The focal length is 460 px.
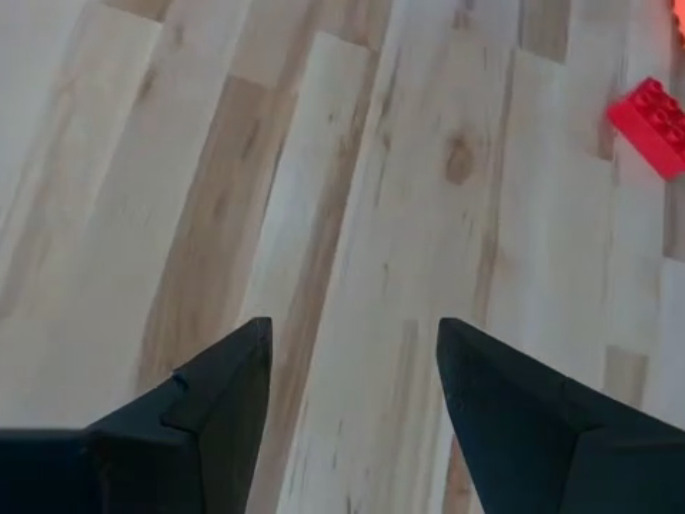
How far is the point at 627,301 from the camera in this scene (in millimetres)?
315

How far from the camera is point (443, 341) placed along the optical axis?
0.104m

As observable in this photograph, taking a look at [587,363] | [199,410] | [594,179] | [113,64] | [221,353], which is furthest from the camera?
[594,179]

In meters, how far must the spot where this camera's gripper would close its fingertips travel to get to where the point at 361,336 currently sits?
0.156

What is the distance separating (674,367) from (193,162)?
33.6cm

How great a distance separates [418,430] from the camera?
262 mm

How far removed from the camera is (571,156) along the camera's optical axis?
0.327m

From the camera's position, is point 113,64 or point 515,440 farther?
point 113,64

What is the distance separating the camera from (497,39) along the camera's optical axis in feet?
1.092

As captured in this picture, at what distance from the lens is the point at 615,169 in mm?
335

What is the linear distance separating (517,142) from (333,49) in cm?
13.8

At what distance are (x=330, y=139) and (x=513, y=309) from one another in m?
0.154

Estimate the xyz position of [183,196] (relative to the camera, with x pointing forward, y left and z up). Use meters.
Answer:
(0.254, 0.089, 0.034)

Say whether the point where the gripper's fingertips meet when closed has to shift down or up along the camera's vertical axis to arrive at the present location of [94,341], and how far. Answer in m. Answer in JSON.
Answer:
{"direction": "down", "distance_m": 0.023}

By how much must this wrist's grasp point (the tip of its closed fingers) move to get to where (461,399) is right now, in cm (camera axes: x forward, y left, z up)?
(-1.6, -1.9, -0.8)

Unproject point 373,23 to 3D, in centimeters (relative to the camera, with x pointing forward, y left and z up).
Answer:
(31.0, -2.0, 15.6)

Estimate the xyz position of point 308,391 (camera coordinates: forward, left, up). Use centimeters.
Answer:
(25.0, 1.9, -7.3)

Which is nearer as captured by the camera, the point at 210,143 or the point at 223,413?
the point at 223,413

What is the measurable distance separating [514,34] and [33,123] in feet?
1.046

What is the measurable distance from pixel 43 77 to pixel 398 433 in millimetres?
280

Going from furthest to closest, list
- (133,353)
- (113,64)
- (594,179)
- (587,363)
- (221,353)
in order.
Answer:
(594,179) → (587,363) → (113,64) → (133,353) → (221,353)

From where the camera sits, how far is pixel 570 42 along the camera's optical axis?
35.0cm

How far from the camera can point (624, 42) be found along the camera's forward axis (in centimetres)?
36.4

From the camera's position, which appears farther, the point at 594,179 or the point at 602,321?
the point at 594,179

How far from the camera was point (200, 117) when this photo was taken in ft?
0.871

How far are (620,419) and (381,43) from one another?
29.3 centimetres

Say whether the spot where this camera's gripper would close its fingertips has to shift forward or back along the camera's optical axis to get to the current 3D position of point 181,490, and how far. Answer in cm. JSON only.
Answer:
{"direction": "back", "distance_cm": 6.0}
